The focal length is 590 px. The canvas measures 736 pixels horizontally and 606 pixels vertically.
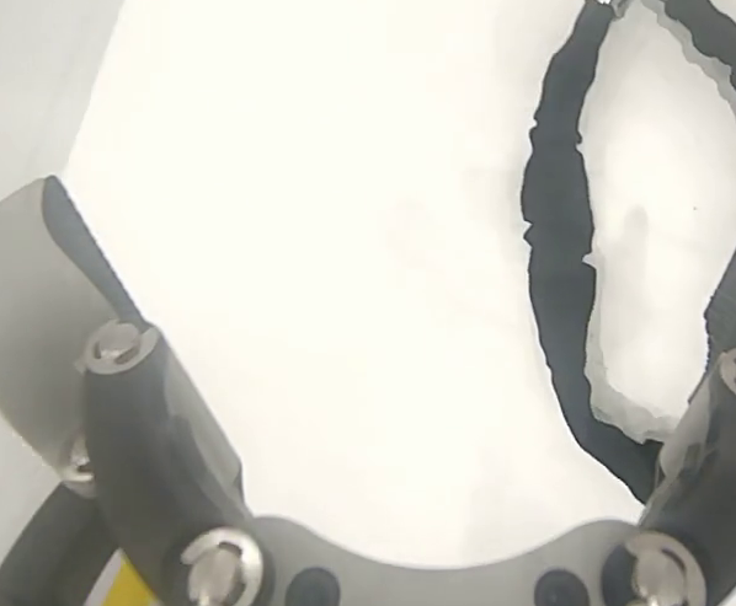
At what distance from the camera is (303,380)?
0.380 metres

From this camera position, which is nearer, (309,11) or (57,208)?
(57,208)

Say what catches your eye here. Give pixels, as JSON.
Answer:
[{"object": "chain", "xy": [559, 182]}]

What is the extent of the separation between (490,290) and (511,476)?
10.3 centimetres

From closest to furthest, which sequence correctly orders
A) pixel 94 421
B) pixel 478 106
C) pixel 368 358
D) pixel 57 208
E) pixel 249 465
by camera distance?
pixel 94 421 < pixel 57 208 < pixel 478 106 < pixel 368 358 < pixel 249 465

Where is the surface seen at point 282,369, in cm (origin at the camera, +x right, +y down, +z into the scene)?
(-5.2, 4.0, 38.5)

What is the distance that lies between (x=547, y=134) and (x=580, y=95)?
25 millimetres

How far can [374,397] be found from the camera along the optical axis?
1.189 ft

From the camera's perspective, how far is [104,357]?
9.3cm

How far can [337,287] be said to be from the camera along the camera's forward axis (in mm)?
356

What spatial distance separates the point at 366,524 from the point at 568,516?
123 millimetres

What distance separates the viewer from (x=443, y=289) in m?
0.328

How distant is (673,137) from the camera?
0.257m

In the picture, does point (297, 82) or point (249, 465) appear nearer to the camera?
point (297, 82)

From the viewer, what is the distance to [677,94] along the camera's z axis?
0.825 feet

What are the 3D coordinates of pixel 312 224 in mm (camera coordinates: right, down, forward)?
(-33, -46, 353)

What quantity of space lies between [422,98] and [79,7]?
0.305 m

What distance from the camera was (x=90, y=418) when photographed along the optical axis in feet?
0.286
